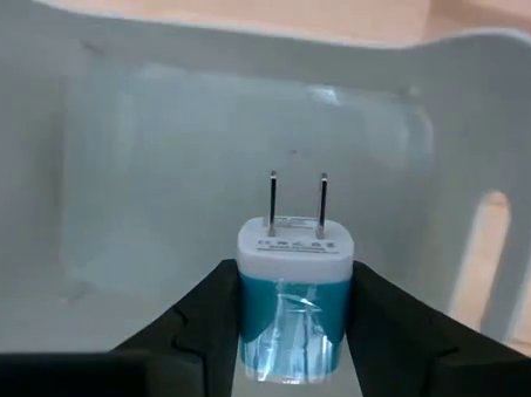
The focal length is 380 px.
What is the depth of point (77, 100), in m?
0.187
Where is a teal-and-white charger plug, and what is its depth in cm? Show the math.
Location: (295, 250)
Endpoints: (240, 276), (349, 281)
Apparent size = sqrt((349 - 240)^2 + (281 - 276)^2) = 109 px
Physical size: about 2.6 cm
Distance from the camera = focal length * physical size / apparent size = 380 * 2.6 / 109 = 9.1 cm
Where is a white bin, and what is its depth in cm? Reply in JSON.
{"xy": [142, 116], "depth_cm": 18.6}
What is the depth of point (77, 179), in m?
0.197
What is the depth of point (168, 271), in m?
0.200
